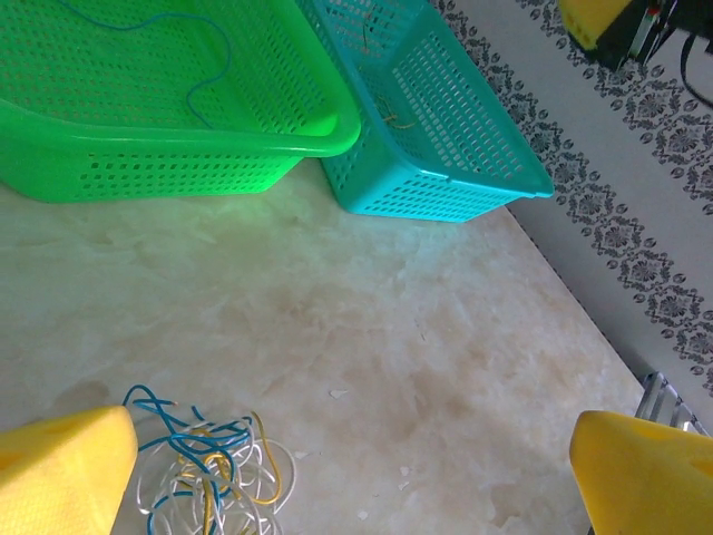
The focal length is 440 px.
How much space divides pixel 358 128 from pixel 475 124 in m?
0.28

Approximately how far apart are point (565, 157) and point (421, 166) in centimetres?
41.7

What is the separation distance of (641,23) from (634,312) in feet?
1.47

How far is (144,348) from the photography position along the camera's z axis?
0.26 meters

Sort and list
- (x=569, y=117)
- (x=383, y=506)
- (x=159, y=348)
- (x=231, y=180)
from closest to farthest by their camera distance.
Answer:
(x=159, y=348) < (x=383, y=506) < (x=231, y=180) < (x=569, y=117)

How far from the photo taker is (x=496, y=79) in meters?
0.69

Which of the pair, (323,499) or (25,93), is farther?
(25,93)

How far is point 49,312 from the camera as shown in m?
0.24

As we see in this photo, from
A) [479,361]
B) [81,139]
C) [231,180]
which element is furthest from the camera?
[479,361]

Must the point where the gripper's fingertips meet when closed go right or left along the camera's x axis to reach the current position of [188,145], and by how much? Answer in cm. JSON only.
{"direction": "left", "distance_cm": 8.5}

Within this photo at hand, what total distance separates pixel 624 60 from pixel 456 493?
13.90 inches

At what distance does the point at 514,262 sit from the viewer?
563 mm

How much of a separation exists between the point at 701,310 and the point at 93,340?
698 millimetres

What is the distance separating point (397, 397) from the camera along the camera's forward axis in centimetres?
33.9

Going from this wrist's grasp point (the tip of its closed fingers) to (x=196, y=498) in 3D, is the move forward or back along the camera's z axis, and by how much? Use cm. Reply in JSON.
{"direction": "forward", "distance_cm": 13.5}

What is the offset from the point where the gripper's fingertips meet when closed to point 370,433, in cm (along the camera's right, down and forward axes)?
(1.4, 8.0, 21.5)

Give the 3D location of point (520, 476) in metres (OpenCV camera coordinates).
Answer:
(0.145, 0.173, 0.366)

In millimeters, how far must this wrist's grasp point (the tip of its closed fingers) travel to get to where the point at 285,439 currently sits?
197

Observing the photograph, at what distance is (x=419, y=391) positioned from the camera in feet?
1.17

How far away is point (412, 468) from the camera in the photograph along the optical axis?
0.31 m

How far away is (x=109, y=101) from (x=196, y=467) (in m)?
0.27

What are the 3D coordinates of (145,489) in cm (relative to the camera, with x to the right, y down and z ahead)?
(-10.3, 11.0, 21.9)

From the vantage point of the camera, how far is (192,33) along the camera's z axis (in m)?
0.43

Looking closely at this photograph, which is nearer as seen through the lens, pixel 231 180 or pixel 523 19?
pixel 231 180

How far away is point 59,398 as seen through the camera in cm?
21.9

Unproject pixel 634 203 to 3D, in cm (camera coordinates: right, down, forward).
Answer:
(39.5, -9.4, 60.1)

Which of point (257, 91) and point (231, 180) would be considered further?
point (257, 91)
